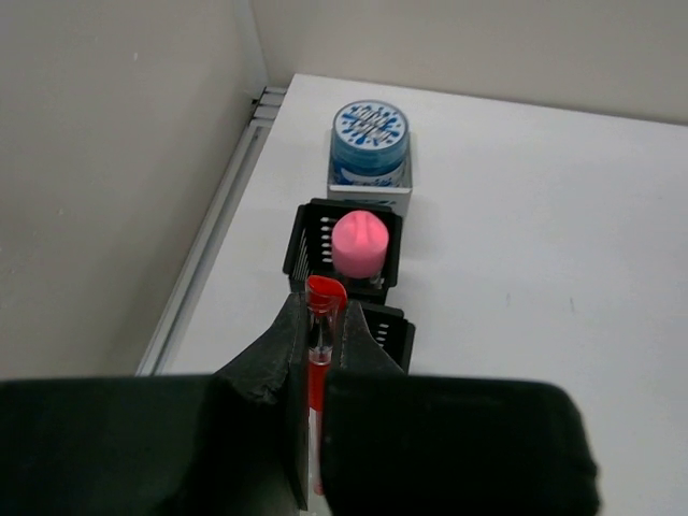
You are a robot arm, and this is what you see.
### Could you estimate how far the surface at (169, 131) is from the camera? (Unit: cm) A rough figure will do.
approximately 42 cm

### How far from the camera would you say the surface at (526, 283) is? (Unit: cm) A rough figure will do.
approximately 43 cm

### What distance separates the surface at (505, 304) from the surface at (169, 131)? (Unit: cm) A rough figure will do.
approximately 38 cm

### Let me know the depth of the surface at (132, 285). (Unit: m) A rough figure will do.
approximately 0.39 m

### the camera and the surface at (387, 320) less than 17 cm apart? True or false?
false

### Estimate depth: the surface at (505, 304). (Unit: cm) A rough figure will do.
approximately 42 cm

